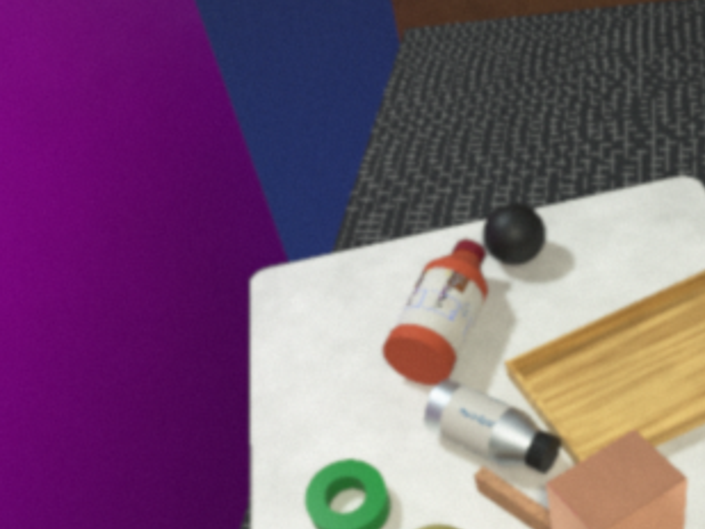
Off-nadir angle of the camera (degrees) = 48
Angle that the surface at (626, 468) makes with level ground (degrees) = 0
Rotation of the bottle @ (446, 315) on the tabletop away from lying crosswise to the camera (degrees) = 65
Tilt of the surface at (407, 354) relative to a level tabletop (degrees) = 90
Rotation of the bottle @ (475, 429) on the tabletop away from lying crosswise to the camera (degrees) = 37
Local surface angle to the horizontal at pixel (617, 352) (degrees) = 0
